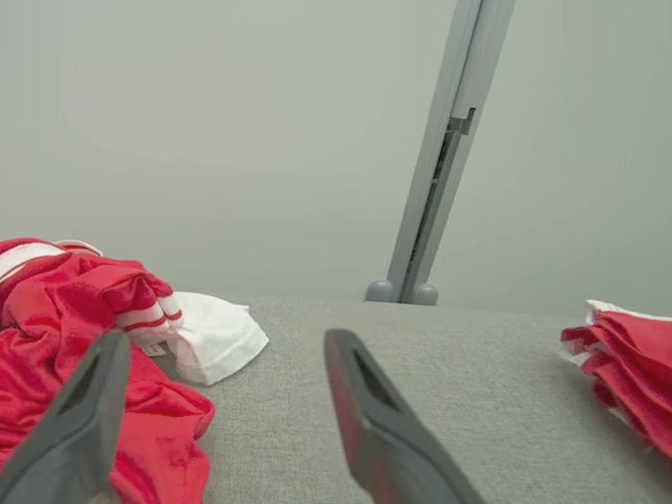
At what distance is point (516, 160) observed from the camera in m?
0.754

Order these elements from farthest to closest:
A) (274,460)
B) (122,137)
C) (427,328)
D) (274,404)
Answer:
(122,137) > (427,328) > (274,404) > (274,460)

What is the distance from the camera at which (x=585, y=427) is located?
1.021 ft

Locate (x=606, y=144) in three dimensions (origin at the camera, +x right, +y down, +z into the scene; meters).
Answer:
(0.363, -0.143, 0.767)

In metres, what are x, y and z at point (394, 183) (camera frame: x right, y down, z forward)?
(0.078, -0.093, 0.737)

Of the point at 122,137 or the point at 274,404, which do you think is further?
the point at 122,137

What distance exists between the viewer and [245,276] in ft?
2.451

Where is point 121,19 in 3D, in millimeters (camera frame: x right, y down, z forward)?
(-259, -285, 591)

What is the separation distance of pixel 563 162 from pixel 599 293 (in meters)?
0.228

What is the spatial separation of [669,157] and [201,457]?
0.817 m

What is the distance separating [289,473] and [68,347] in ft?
0.406

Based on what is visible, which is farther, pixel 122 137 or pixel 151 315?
pixel 122 137

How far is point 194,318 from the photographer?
0.312 metres

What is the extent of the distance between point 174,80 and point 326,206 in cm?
26.6

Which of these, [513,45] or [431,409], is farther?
[513,45]

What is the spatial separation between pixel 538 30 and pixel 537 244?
0.294m

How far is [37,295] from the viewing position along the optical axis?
0.726 ft

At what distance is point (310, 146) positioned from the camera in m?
0.694

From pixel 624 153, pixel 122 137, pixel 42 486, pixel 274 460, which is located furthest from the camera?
pixel 624 153

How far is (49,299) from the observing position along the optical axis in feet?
0.727

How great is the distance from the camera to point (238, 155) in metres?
0.680

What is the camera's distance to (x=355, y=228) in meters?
0.752

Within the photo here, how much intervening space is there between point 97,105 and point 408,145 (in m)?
0.418
